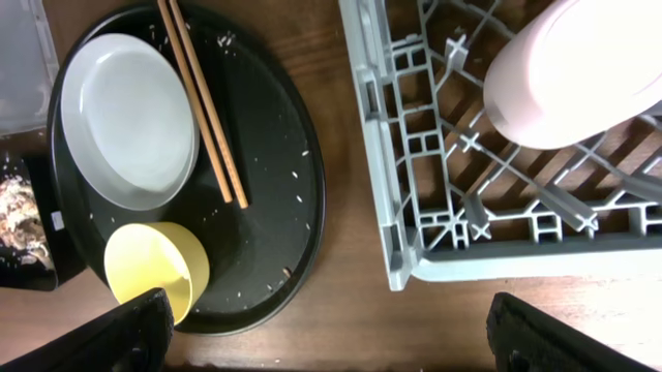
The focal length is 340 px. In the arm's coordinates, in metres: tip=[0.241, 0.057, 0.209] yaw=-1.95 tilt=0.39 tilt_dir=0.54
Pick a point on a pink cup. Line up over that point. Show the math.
Pink cup: pixel (579, 67)
Going straight down, the gripper lands at: (389, 206)
Offset right in the picture: about 0.081 m
Offset up in the picture: about 0.075 m
Picture right, in the arm's axes = (cos(yaw), sin(yaw)) = (cos(-1.95), sin(-1.95)) = (-0.370, -0.929)
Picture up, in the arm's axes = (-sin(yaw), cos(yaw)) = (0.929, -0.370)
Move = offset right * picture right + offset up * picture up = 0.081 * (-0.370, -0.929) + 0.075 * (0.929, -0.370) = (0.040, -0.103) m
Goal = tip + move = (0.241, 0.057) + (0.040, -0.103) = (0.281, -0.046) m
Distance to move = sqrt(0.040^2 + (-0.103)^2) = 0.110 m
Lined up to begin with (within 0.02 m)? 0.110 >= 0.02, so no
